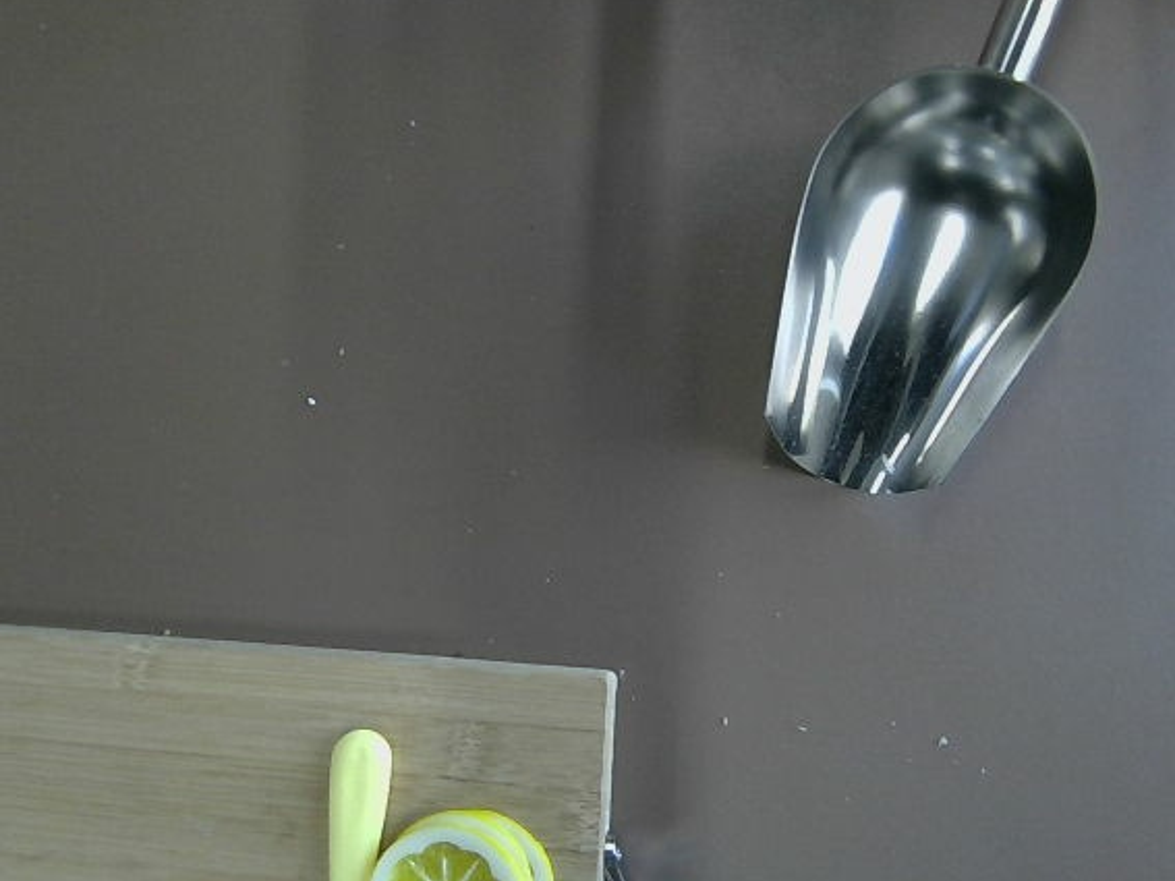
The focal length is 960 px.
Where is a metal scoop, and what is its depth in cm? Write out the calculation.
Pixel: (946, 220)
Edge pixels: (805, 200), (1079, 268)
Apparent size = √((1079 − 805)² + (268 − 200)²) = 282 px
True size ≈ 9.5 cm
Depth = focal length × true size ÷ apparent size = 960 × 9.5 ÷ 282 = 32.3 cm
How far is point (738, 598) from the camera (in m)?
0.367
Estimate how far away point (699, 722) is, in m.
0.367
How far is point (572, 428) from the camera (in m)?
0.375
